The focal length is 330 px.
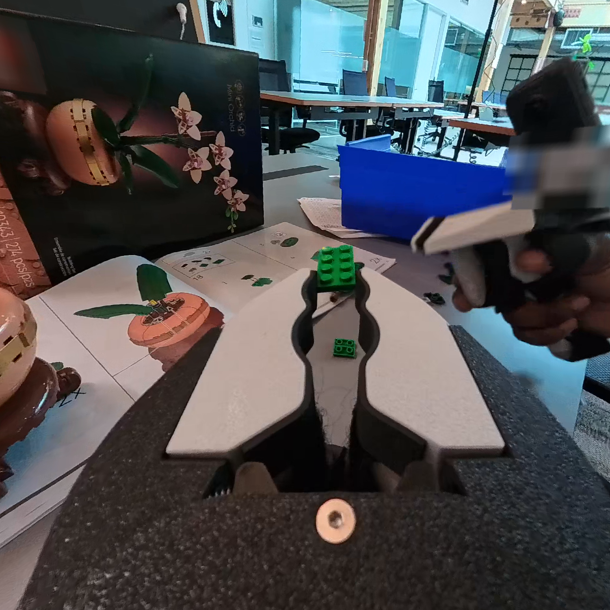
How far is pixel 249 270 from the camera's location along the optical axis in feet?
1.12

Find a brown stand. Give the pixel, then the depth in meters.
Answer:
(24,418), 0.167 meters

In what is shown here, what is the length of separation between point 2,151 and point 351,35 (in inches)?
231.41

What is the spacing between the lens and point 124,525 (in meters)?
0.06

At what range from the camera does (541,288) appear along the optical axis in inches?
7.53

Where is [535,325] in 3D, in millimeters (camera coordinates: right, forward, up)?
(152, 200, -13)

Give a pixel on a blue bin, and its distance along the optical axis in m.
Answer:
(419, 191), 0.366 m

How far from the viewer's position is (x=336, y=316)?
0.930 feet

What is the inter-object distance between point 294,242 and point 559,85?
0.28m

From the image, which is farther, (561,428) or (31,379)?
(31,379)

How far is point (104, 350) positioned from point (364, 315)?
207mm

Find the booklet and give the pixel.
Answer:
[115, 326]

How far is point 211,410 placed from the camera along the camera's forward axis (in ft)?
0.25

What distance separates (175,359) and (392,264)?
0.806 feet

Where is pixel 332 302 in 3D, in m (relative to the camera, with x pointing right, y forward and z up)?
(0.027, 0.296, 0.003)

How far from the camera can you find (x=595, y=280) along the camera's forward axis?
17.7 cm

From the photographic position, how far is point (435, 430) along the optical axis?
0.07 metres

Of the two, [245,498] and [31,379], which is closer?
[245,498]

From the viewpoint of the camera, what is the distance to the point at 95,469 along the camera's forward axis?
0.218 feet

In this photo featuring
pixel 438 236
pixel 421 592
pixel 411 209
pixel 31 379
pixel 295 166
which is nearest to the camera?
pixel 421 592
